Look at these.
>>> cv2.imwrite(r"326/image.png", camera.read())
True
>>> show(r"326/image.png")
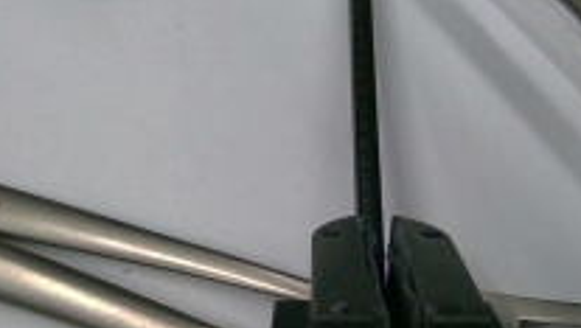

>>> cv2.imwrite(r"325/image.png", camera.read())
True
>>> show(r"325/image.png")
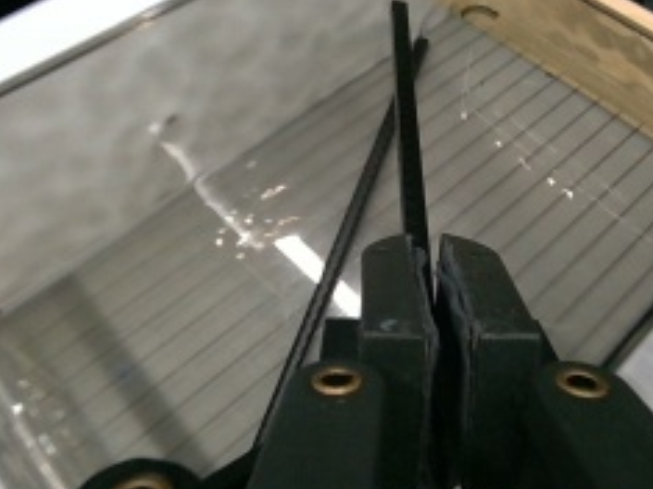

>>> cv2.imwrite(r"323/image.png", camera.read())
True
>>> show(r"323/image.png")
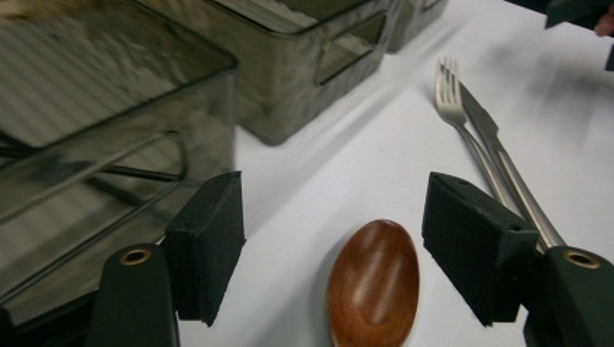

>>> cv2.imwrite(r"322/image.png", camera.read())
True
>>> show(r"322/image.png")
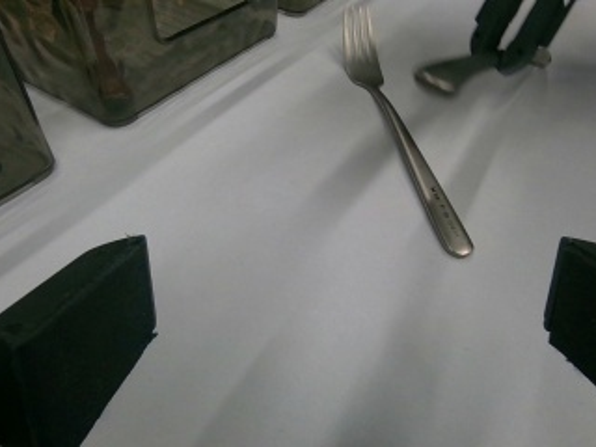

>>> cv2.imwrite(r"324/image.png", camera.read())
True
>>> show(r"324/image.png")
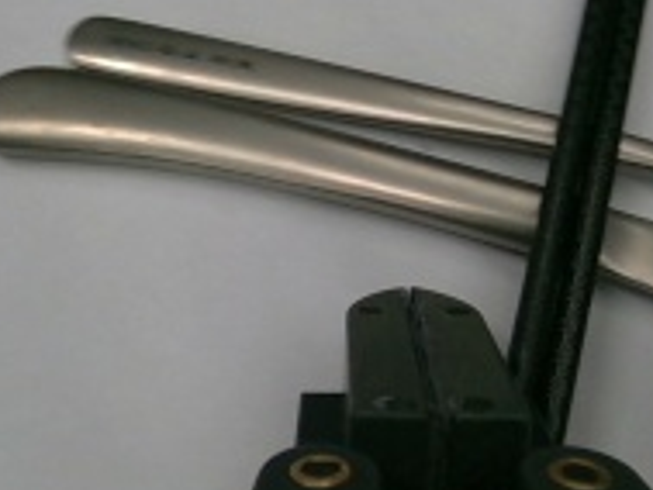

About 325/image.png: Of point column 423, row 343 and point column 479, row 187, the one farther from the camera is point column 479, row 187.
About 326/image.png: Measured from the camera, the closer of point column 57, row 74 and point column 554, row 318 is point column 554, row 318.
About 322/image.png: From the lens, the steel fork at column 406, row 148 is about 214 millimeters away.
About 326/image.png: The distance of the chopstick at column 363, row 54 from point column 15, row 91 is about 95 millimeters.
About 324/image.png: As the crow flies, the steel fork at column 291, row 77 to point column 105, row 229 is 43 millimeters.
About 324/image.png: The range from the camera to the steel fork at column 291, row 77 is 138 millimeters.
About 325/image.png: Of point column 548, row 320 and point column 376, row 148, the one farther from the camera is point column 376, row 148.
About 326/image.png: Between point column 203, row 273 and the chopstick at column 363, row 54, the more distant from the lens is the chopstick at column 363, row 54.
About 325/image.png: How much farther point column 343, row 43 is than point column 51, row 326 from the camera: 32 millimeters.
